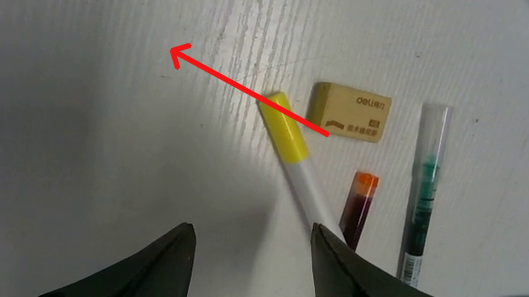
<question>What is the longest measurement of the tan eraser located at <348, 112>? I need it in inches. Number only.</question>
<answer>1.5</answer>
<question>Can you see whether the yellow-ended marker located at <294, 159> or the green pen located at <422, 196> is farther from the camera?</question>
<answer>green pen</answer>
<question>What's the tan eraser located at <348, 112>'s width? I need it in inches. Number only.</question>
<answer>0.8</answer>
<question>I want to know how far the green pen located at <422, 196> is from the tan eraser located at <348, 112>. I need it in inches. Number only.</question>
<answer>2.7</answer>
